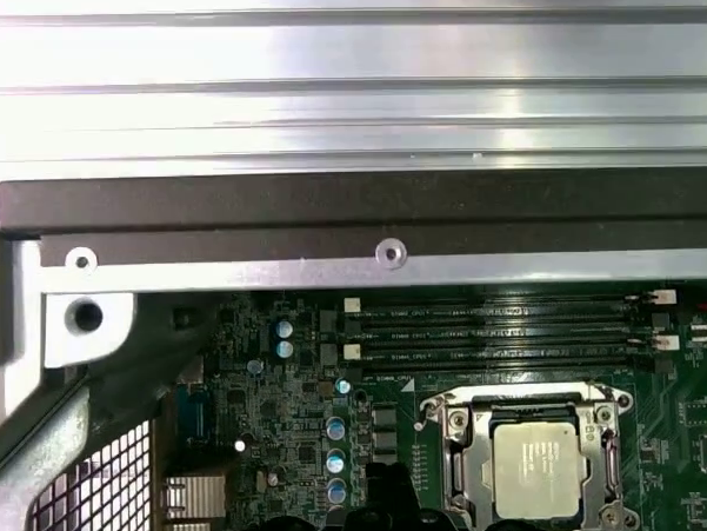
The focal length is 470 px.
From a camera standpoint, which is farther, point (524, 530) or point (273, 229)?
point (524, 530)

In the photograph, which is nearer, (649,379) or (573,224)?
(573,224)

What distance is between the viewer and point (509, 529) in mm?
99

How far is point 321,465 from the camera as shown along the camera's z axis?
0.21 metres

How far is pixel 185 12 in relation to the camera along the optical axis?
24.2 cm

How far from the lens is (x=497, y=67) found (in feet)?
0.83

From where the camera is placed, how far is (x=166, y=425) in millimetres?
188

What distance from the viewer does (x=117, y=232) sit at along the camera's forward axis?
0.07m

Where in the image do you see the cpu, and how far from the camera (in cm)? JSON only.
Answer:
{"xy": [535, 466], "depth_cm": 21.1}

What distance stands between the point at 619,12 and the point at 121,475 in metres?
0.33

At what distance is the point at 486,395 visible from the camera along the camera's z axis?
218 millimetres

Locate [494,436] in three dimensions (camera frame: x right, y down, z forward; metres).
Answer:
(0.064, 0.078, 0.211)

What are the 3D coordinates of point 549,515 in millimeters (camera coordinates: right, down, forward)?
(90, 114, 210)

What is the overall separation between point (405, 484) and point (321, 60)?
0.21 metres

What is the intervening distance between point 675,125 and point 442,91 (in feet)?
0.44

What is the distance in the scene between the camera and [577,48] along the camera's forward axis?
257 millimetres

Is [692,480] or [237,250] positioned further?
[692,480]
